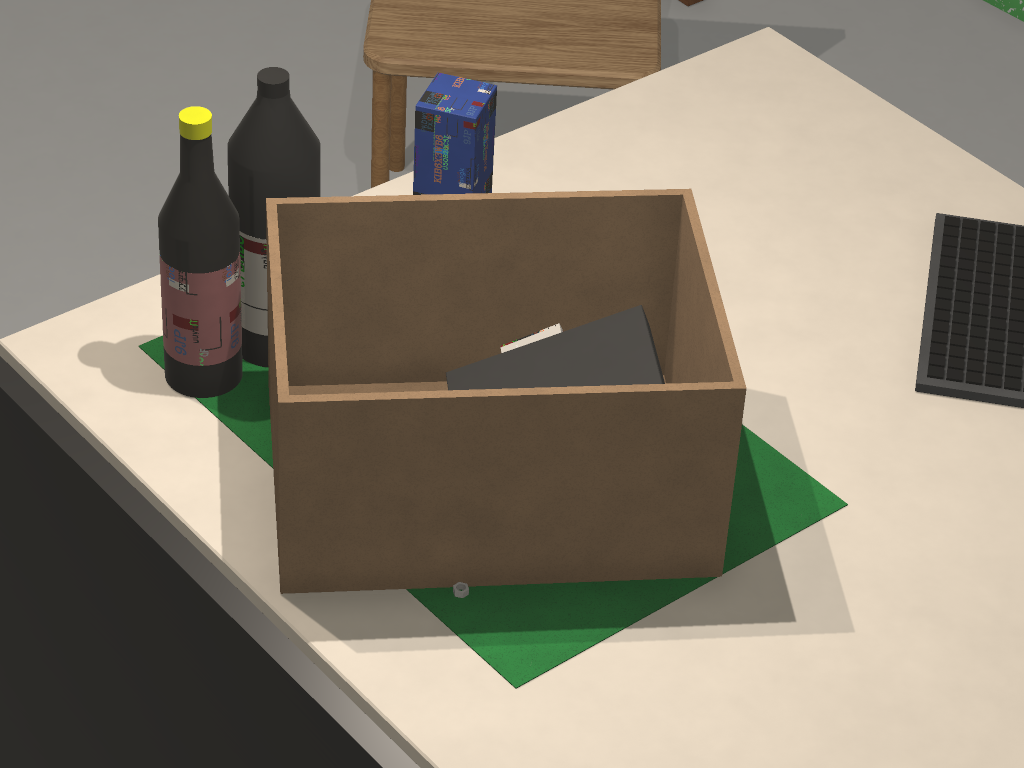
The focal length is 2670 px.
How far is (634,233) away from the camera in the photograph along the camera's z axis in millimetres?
2532

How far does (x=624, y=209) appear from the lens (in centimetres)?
251.3

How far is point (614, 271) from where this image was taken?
2558mm

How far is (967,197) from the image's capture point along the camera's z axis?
2921 millimetres

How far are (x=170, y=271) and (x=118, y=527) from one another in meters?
0.55

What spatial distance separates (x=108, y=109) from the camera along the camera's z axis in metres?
4.60

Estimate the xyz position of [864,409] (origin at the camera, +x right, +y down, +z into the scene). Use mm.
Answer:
(347, 25, 2625)

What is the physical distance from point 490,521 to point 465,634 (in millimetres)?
102

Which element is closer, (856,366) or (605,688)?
(605,688)

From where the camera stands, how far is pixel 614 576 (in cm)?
241.0

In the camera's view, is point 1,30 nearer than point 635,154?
No

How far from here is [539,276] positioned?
2.55 metres

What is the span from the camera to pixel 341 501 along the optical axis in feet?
7.61

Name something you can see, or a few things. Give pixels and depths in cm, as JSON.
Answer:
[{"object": "bottle", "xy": [200, 270], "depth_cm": 249.3}]

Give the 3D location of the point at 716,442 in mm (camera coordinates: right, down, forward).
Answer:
(178, 51, 2322)

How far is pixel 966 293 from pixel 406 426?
2.456ft

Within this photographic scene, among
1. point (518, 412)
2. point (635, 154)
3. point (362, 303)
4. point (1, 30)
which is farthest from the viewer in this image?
point (1, 30)

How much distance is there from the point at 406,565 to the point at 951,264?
2.464ft
